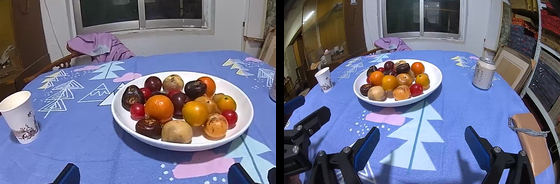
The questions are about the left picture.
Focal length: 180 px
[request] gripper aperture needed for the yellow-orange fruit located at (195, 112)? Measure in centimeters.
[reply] About 3.9 centimetres.
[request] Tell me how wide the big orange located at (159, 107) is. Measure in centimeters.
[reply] About 4.6 centimetres.
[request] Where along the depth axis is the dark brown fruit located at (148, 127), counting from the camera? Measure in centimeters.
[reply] About 26.2 centimetres.
